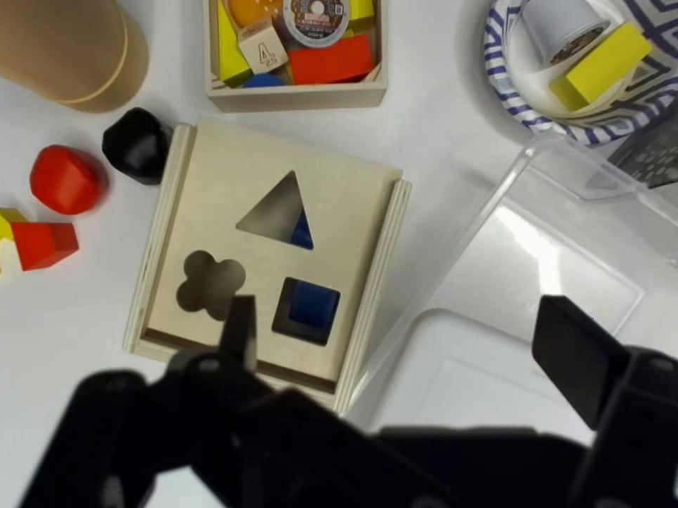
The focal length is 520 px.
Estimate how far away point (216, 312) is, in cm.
31.5
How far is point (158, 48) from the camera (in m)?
0.434
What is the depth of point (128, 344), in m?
0.307
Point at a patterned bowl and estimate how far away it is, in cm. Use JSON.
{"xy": [590, 126], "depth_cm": 39.0}
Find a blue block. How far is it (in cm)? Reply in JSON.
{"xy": [314, 305], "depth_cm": 31.4}
